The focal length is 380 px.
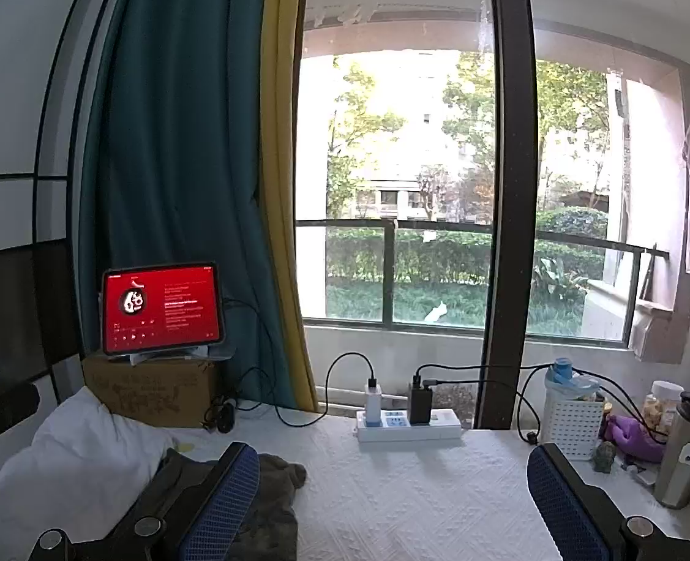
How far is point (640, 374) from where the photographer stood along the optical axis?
1706mm

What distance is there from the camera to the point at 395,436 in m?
0.61

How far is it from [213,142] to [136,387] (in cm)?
45.9

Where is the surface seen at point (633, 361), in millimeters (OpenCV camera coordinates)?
(1706, 416, 1732)

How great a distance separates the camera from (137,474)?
17.40 inches

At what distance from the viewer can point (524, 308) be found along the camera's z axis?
0.63 metres

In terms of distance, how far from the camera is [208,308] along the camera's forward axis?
697 mm

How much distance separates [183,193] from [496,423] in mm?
788

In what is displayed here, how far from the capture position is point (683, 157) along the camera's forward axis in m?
1.15

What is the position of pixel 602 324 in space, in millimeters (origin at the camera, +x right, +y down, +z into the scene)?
(1548, 212, 1891)

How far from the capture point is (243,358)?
2.441 feet

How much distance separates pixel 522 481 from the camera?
0.46 m

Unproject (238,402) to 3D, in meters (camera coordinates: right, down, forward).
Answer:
(-0.228, 0.245, 0.740)

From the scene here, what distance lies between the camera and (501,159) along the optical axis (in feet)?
2.04

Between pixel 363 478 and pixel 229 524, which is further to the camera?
pixel 363 478

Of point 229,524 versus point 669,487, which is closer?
point 229,524

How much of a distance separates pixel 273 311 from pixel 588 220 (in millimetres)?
1913

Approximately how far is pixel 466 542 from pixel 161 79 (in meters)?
0.96

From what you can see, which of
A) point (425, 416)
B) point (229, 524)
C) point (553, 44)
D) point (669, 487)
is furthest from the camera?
point (553, 44)

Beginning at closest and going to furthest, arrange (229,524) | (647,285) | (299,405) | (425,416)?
(229,524), (425,416), (299,405), (647,285)

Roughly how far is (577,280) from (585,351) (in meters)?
0.43

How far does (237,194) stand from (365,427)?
457 mm

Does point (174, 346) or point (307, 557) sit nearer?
point (307, 557)
